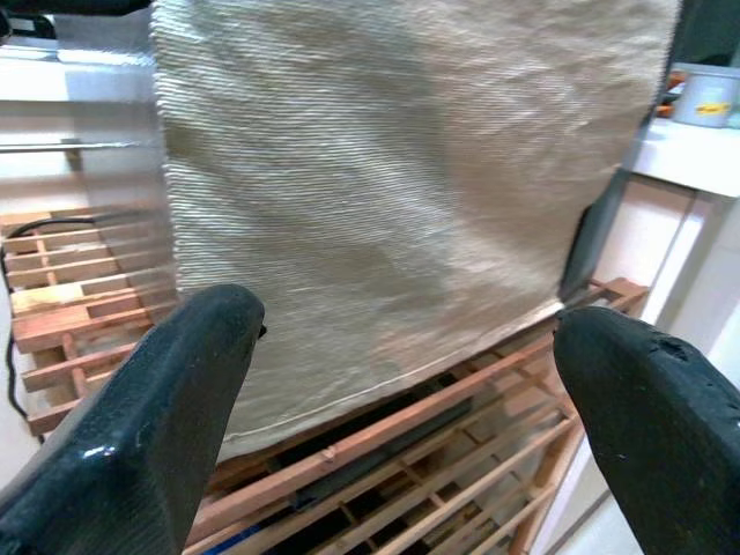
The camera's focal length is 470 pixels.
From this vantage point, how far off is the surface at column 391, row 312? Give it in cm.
Its depth is about 28.3 centimeters.
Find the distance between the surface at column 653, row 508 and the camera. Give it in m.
0.072 meters or so.
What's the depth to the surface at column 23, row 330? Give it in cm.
The depth is 36.9 centimeters.
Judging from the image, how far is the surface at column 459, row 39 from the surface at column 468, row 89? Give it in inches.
Roughly 1.0 inches.
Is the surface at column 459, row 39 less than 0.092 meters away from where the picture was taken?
No.
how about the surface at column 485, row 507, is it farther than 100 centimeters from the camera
No.
